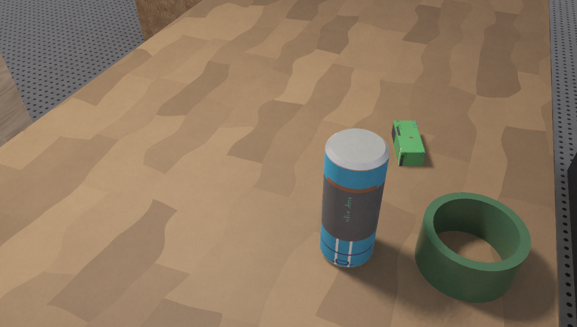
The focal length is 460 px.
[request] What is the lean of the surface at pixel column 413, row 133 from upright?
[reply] 90 deg
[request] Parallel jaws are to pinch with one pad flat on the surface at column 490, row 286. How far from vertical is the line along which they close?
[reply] 90 deg
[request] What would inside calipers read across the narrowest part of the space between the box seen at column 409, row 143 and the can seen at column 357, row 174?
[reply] 117 mm
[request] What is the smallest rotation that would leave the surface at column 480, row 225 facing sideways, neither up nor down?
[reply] 0 deg
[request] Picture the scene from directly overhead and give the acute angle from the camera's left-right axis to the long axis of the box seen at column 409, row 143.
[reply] 89 deg
